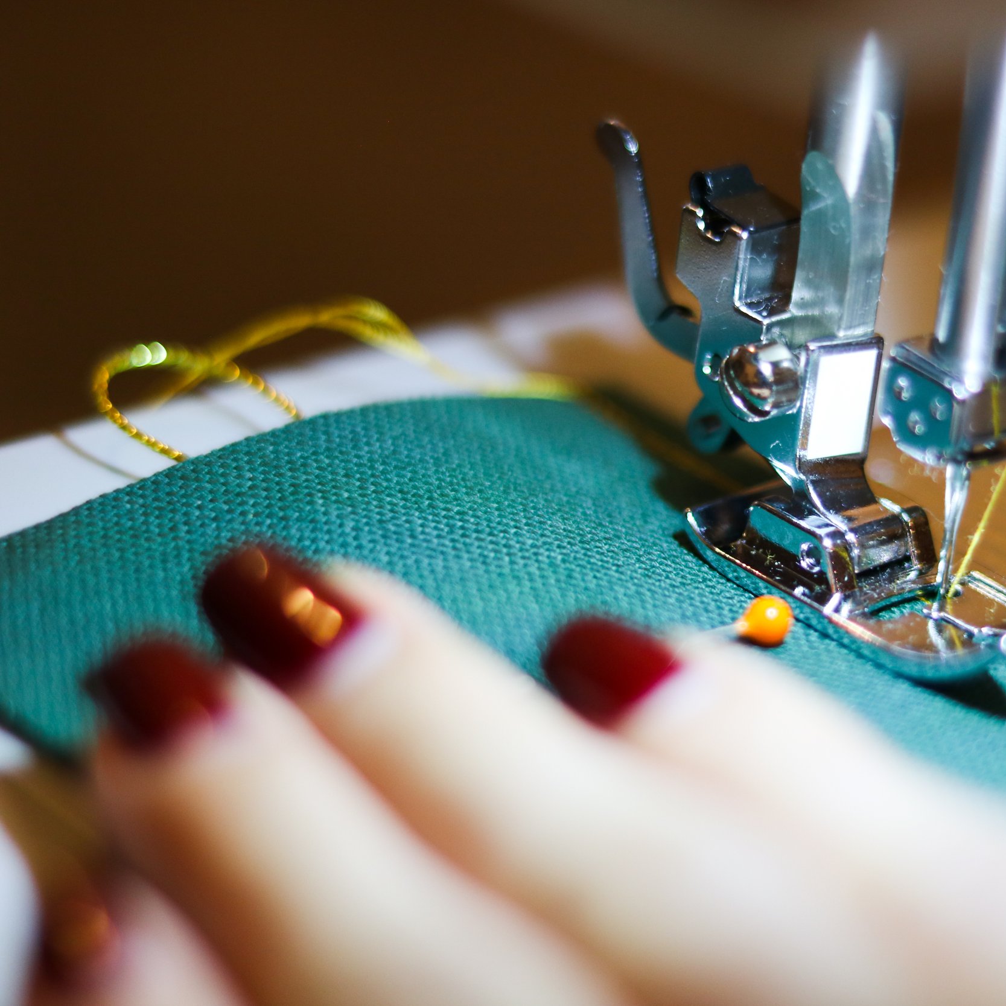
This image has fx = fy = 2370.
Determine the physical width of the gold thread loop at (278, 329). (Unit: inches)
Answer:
Something like 0.4in.
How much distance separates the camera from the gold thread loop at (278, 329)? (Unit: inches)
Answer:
Roughly 8.2in.
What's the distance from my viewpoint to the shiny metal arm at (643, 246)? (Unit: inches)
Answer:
The camera is 7.2in from the shiny metal arm at (643, 246).
